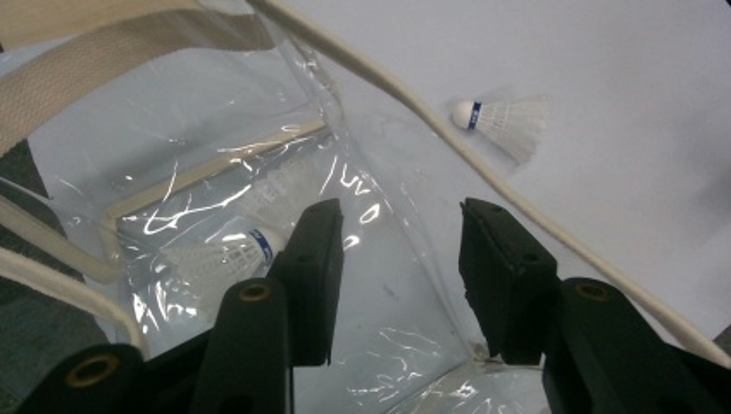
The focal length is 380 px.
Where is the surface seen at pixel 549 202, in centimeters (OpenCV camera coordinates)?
(17.9, -0.4, 36.5)

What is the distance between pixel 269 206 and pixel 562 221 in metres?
0.276

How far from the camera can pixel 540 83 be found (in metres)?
0.400

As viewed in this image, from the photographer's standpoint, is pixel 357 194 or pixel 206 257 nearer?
pixel 206 257

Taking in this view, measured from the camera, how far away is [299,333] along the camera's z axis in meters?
0.077

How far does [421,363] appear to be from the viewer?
29.6cm

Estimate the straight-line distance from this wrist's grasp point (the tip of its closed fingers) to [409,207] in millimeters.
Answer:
221

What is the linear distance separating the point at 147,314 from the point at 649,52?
1.945ft

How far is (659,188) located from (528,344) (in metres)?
0.432

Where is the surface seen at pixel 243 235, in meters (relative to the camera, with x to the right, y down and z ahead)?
(-0.087, 0.020, 0.266)

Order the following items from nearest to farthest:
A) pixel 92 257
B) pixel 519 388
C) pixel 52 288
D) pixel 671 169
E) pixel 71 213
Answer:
pixel 52 288
pixel 92 257
pixel 71 213
pixel 519 388
pixel 671 169

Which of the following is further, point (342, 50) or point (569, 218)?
point (569, 218)

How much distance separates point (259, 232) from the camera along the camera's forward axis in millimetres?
268

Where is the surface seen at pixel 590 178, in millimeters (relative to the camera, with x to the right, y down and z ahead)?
(231, -30, 383)

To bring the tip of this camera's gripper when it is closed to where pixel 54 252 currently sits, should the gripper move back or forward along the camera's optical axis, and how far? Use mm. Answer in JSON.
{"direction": "forward", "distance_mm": 88}

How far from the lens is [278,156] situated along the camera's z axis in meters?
0.314

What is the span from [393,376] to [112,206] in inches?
9.79

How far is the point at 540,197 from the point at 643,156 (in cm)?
14.8

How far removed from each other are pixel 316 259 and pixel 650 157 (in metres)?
0.466

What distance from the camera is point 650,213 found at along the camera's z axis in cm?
38.8

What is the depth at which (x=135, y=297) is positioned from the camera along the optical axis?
0.876 feet

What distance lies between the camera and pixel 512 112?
1.075 ft

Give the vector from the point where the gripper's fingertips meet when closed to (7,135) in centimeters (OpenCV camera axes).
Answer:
(-18.2, -4.2, 6.5)

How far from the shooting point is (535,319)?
7.4 cm

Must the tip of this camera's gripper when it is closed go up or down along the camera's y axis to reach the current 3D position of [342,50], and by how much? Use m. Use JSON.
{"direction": "up", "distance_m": 0.060}

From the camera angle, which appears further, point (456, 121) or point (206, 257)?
point (456, 121)

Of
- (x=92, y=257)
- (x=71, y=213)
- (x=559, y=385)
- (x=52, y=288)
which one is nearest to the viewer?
(x=559, y=385)
